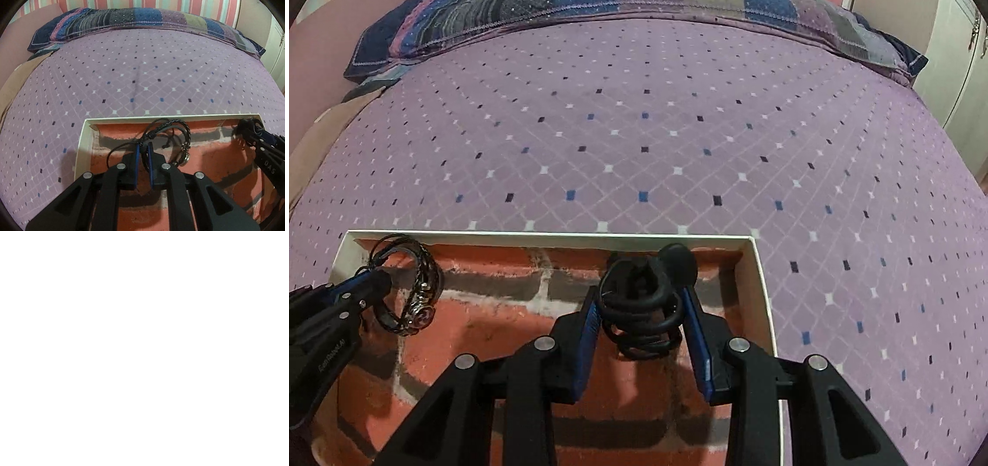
The photo places the purple diamond-patterned bedspread at (142, 80) at a depth of 21.9 cm.
The shallow white box at (81, 142) sits 11.6 cm from the camera.
The range from the camera to point (211, 59) is 29.6 cm.
Of point (112, 148) and point (192, 70), the one sitting further away is point (192, 70).
